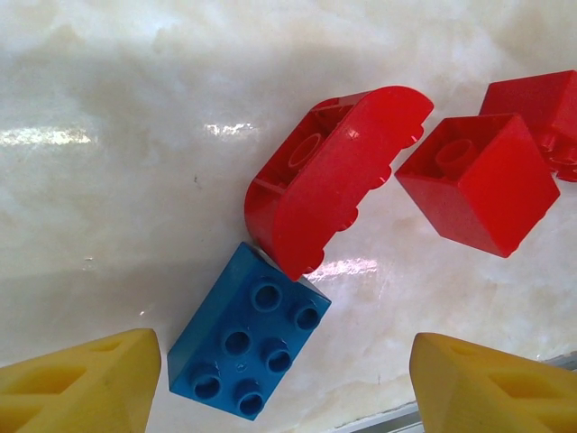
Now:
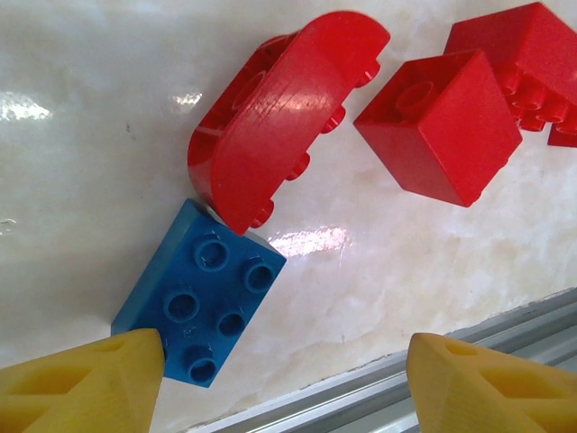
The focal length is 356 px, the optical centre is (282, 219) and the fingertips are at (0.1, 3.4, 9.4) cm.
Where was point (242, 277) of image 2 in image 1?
[291, 317]
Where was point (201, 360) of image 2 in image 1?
[250, 394]
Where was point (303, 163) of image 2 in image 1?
[353, 217]
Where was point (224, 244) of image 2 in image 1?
[278, 287]
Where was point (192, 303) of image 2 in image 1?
[246, 340]
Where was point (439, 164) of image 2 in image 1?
[478, 217]
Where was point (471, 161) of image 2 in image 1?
[509, 215]
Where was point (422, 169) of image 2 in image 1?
[460, 220]
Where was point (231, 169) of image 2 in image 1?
[290, 222]
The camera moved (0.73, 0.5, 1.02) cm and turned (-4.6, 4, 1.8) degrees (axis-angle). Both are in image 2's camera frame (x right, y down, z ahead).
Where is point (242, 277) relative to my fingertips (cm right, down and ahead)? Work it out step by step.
In image 1: (291, 317)
Lens distortion: small
Corrected for the turn = (291, 317) rotated by (4.6, -4, -1.8) degrees = (269, 287)
Shift in x = 269 − 242 = 27 px
Pixels from centre = 269 − 282 = -13 px
Depth = (focal length × move right − pixels from centre × move ahead) / shift = (356 × 0.73 − (-13) × 1.02) / 27 = (259.88 − (-13.26)) / 27 = 273.14 / 27 = 10.1 cm
Right of the camera = (x − centre x) × depth / focal length = (242 − 282) × 10.1 / 356 = -1.1 cm
Down from the camera = (y − centre y) × depth / focal length = (277 − 219) × 10.1 / 356 = 1.6 cm
From the fingertips = (right, down, depth) − fingertips = (-1.1, 1.6, 10.1) − (0.1, 3.4, 9.4) = (-1.2, -1.8, 0.7) cm
Would closing now pinch that exact spot? maybe
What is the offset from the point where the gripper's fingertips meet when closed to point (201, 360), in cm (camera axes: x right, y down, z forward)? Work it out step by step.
In image 1: (250, 394)
Lens distortion: small
Corrected for the turn = (250, 394) rotated by (4.6, -4, -1.8) degrees = (231, 362)
Shift in x = 231 − 201 = 30 px
Pixels from centre = 231 − 282 = -51 px
Depth = (focal length × move right − pixels from centre × move ahead) / shift = (356 × 0.73 − (-51) × 1.02) / 30 = (259.88 − (-52.02)) / 30 = 311.9 / 30 = 10.4 cm
Right of the camera = (x − centre x) × depth / focal length = (201 − 282) × 10.4 / 356 = -2.4 cm
Down from the camera = (y − centre y) × depth / focal length = (360 − 219) × 10.4 / 356 = 4.1 cm
From the fingertips = (right, down, depth) − fingertips = (-2.4, 4.1, 10.4) − (0.1, 3.4, 9.4) = (-2.5, 0.7, 1.0) cm
Would closing now pinch that exact spot? maybe
